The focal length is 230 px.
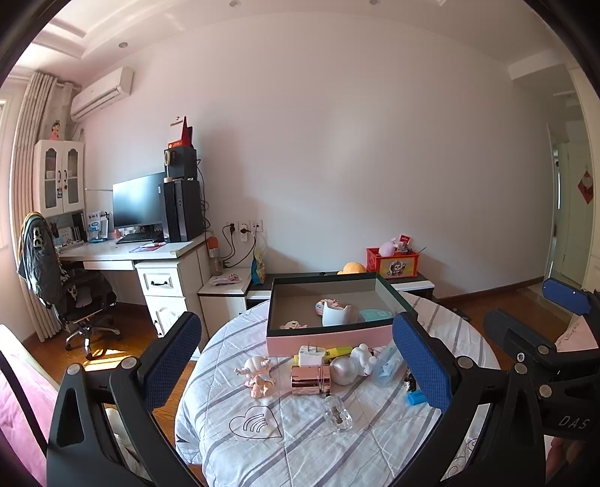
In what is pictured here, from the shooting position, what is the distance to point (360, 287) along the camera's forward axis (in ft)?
1.98

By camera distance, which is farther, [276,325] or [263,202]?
[263,202]

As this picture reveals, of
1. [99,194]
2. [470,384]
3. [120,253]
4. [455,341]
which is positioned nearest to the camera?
[470,384]

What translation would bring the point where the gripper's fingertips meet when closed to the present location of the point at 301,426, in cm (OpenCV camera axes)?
(0.8, 19.4, 9.8)

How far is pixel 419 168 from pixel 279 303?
152.4 centimetres

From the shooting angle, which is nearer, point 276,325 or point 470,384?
point 470,384

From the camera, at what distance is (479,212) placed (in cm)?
154.3

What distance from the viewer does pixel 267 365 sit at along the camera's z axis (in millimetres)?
315

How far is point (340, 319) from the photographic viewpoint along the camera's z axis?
424 mm

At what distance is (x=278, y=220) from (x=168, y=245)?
29.16 inches

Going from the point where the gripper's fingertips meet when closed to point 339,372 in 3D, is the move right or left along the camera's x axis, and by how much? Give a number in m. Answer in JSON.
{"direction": "right", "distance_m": 0.065}

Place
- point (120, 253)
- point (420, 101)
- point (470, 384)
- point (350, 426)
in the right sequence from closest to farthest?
point (470, 384)
point (350, 426)
point (120, 253)
point (420, 101)

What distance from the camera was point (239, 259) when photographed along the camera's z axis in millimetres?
1610

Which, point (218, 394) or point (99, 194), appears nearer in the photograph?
point (218, 394)

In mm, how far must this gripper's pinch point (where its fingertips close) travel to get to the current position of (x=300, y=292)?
475

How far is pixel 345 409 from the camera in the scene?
237 mm

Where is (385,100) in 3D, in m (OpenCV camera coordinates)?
(0.673, -1.088, 1.377)

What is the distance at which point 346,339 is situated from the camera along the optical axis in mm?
373

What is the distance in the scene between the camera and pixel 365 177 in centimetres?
150.8

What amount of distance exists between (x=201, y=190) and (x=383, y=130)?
4.525 feet

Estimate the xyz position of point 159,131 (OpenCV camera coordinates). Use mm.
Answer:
(-1069, -908, 1426)

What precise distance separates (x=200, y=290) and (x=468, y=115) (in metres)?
2.55

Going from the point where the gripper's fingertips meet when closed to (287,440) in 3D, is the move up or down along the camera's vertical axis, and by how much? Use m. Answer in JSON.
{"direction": "down", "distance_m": 0.200}

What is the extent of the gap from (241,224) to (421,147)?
146.5 centimetres

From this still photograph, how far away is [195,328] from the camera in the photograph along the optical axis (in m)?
0.10

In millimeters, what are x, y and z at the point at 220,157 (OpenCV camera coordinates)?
(-523, -627, 1479)

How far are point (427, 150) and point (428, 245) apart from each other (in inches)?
29.33
